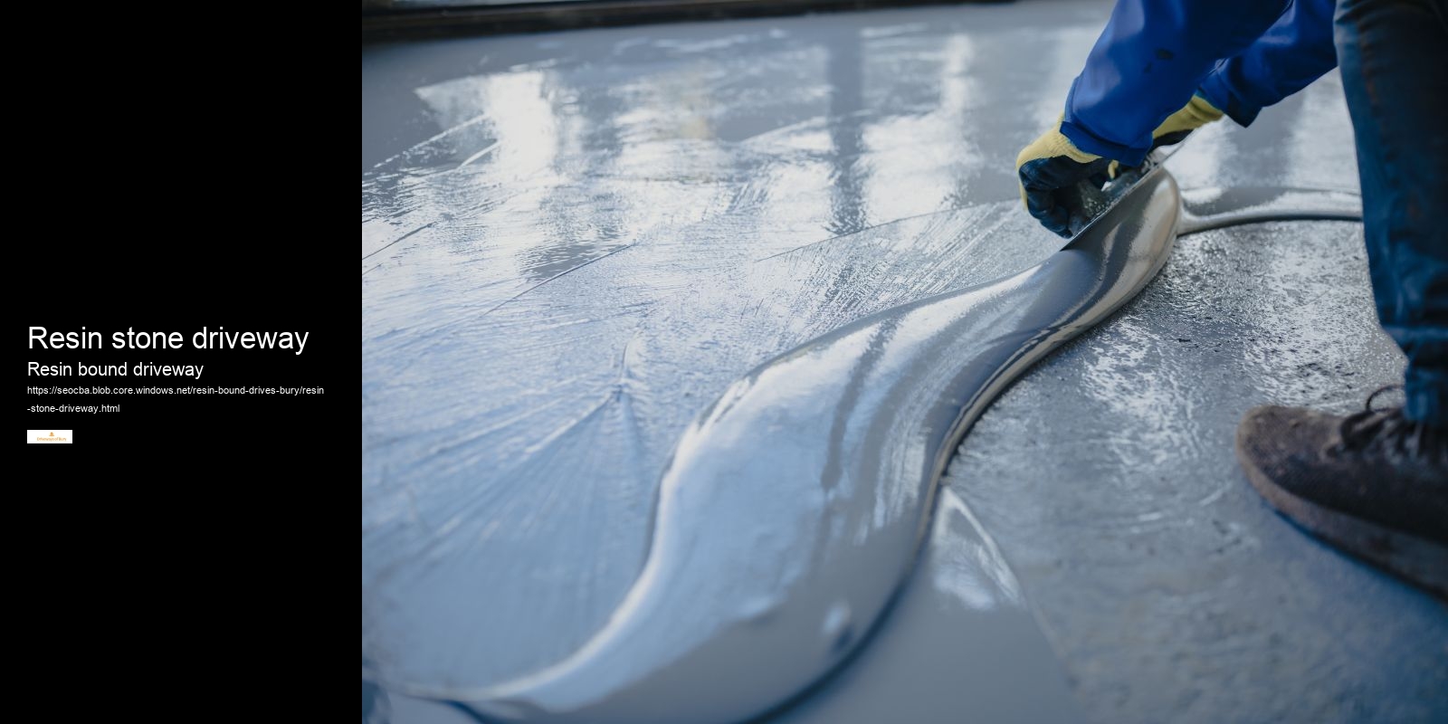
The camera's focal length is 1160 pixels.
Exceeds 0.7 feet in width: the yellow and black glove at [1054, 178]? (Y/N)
N
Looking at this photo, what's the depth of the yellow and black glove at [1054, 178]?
about 4.1 feet
